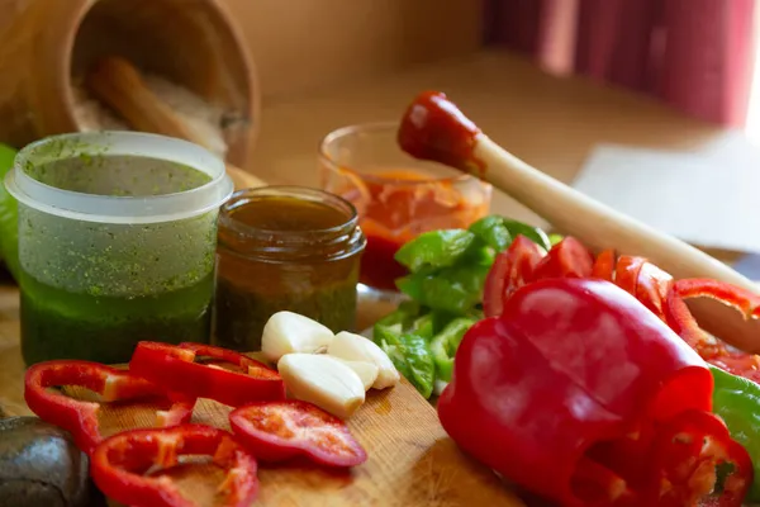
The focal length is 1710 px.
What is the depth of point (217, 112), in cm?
97.8
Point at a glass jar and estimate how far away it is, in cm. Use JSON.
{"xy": [395, 194], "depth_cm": 86.0}
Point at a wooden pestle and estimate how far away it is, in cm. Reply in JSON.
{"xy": [147, 108], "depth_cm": 92.5}
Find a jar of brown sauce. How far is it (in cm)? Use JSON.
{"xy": [285, 261], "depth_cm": 77.8}
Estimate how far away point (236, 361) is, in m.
0.729
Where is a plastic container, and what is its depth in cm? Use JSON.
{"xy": [114, 243], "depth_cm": 73.0}
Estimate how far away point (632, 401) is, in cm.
65.3
